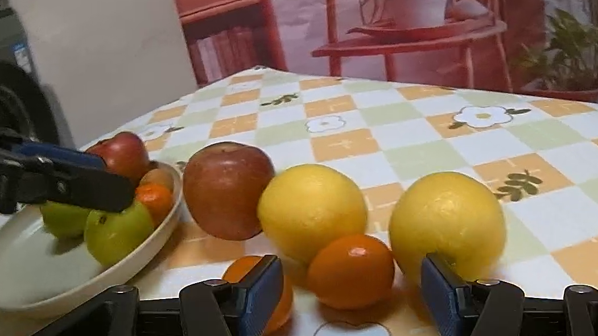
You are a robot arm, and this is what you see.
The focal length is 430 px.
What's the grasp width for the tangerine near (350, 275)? 4.1 cm
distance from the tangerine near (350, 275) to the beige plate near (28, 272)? 26.0 cm
